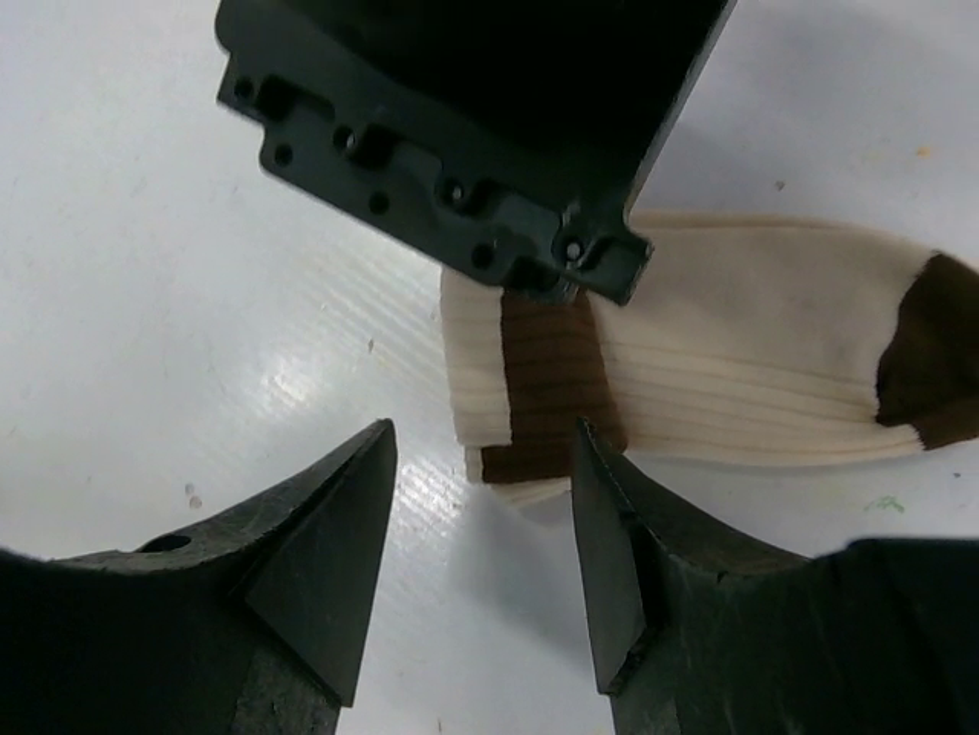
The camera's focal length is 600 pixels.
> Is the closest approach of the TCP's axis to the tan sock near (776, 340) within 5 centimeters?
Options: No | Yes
No
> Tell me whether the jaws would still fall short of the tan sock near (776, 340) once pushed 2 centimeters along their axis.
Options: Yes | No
Yes
